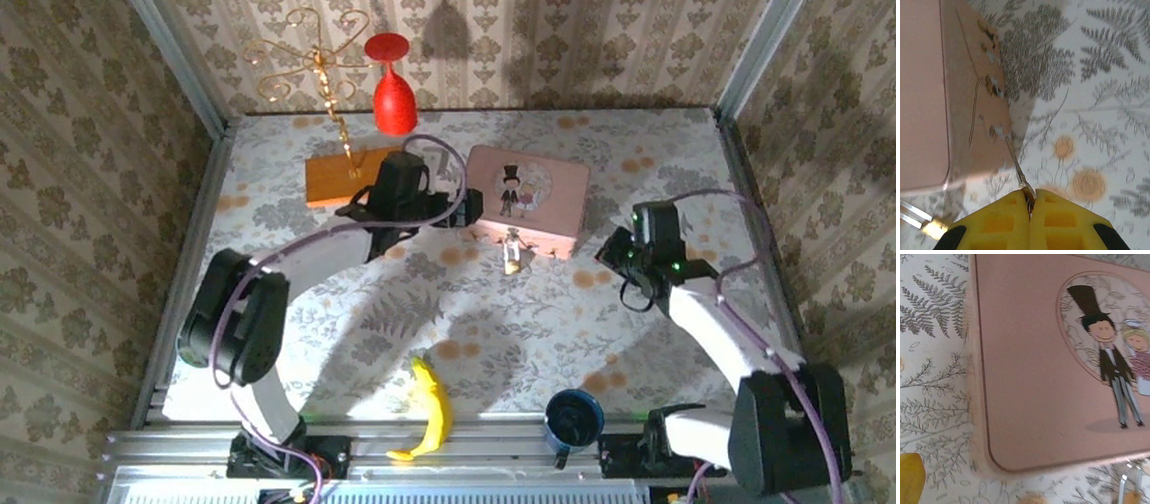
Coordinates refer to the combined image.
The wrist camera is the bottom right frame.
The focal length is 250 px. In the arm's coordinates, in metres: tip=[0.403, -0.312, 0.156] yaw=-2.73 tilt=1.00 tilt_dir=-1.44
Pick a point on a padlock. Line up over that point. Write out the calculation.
Padlock: at (1126, 500)
Going straight down, the gripper lands at: (1013, 476)
Gap right in the picture: about 0.122 m
Gap up in the picture: about -0.010 m
Picture right, in the arm's axes = (cos(yaw), sin(yaw)) = (cos(-2.73), sin(-2.73)) = (-0.916, -0.400)
Picture up, in the arm's axes = (-sin(yaw), cos(yaw)) = (0.400, -0.916)
Move = gap right * picture right + gap up * picture up = 0.122 * (-0.916, -0.400) + (-0.010) * (0.400, -0.916) = (-0.116, -0.040) m
Goal = tip + move = (0.403, -0.312) + (-0.116, -0.040) = (0.287, -0.352) m
Length of the move = sqrt((-0.116)^2 + (-0.040)^2) = 0.123 m
Already lined up (within 0.02 m)? 0.123 >= 0.02, so no
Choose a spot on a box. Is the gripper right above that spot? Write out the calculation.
Box: at (1049, 365)
Going straight down, the gripper lands at: (1013, 476)
Gap right in the picture: about 0.021 m
Gap up in the picture: about 0.070 m
Picture right, in the arm's axes = (cos(yaw), sin(yaw)) = (cos(-2.73), sin(-2.73)) = (-0.916, -0.400)
Picture up, in the arm's axes = (-sin(yaw), cos(yaw)) = (0.400, -0.916)
Move = gap right * picture right + gap up * picture up = 0.021 * (-0.916, -0.400) + 0.070 * (0.400, -0.916) = (0.009, -0.073) m
Goal = tip + move = (0.403, -0.312) + (0.009, -0.073) = (0.412, -0.385) m
Length of the move = sqrt(0.009^2 + (-0.073)^2) = 0.074 m
Lined up (within 0.02 m)? 0.074 >= 0.02, so no
